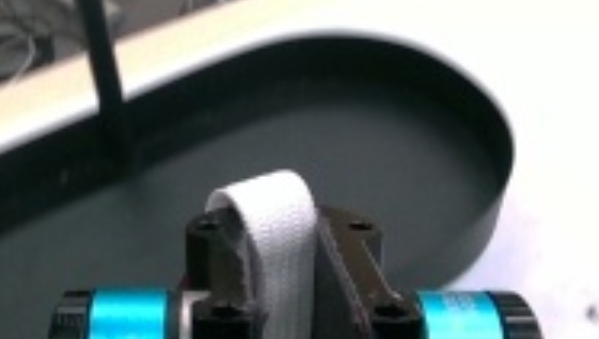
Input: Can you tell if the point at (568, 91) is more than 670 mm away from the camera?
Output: no
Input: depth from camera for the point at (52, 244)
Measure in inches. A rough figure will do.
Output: 12
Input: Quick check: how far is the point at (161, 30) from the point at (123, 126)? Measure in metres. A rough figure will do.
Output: 0.17
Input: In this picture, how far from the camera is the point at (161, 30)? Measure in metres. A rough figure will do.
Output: 0.47
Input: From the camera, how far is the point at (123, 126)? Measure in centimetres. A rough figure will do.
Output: 32
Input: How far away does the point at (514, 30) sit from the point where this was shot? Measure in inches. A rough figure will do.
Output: 16
